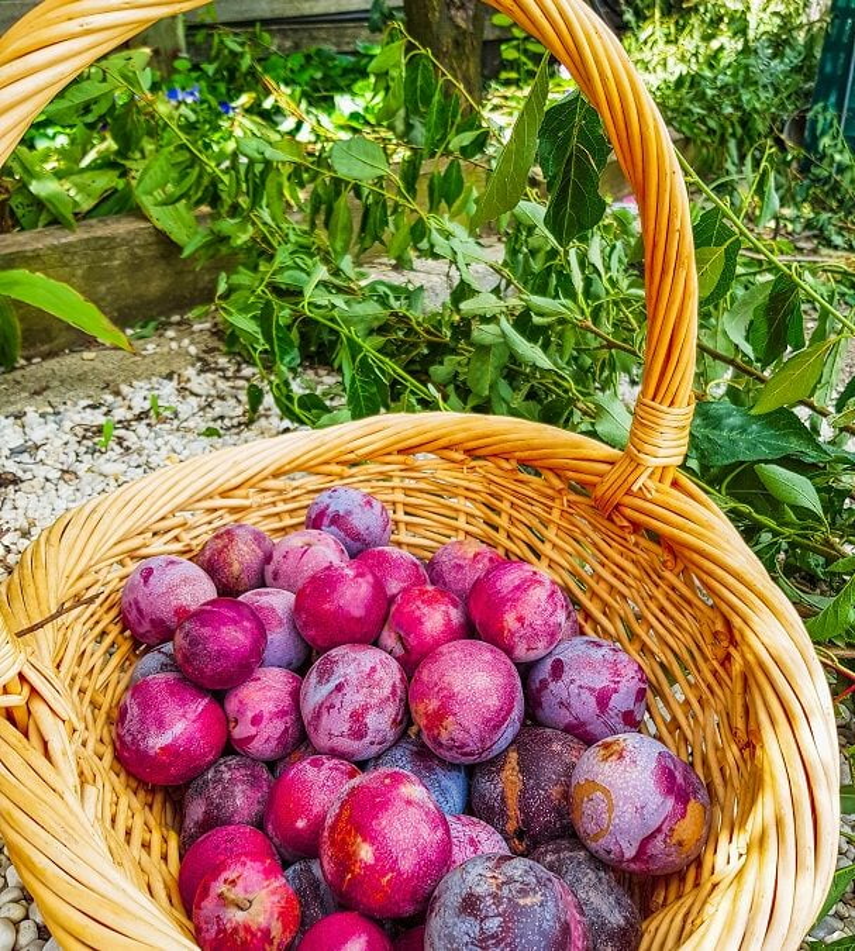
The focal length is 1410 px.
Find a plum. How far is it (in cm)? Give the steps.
Position in the image: (385, 844)
Edges: (381, 916), (389, 769)
Span in the image = √((389 − 381)² + (916 − 769)²) = 147 px
Physical span ≈ 5.1 cm
Depth = focal length × physical span ÷ span in the image = 1410 × 5.1 ÷ 147 = 48.9 cm
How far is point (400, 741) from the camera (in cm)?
56.4
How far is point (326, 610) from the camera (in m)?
0.571
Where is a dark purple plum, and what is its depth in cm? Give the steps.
Position in the image: (528, 788)
Edges: (506, 838), (554, 730)
Span in the image = √((554 − 506)² + (838 − 730)²) = 118 px
Physical span ≈ 4.6 cm
Depth = focal length × physical span ÷ span in the image = 1410 × 4.6 ÷ 118 = 55.0 cm
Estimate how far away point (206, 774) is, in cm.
55.3
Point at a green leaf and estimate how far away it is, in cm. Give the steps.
Position in the image: (516, 154)
Edges: (476, 227), (548, 55)
Span in the image = √((548 − 476)² + (227 − 55)²) = 186 px
Physical span ≈ 7.6 cm
Depth = focal length × physical span ÷ span in the image = 1410 × 7.6 ÷ 186 = 57.6 cm
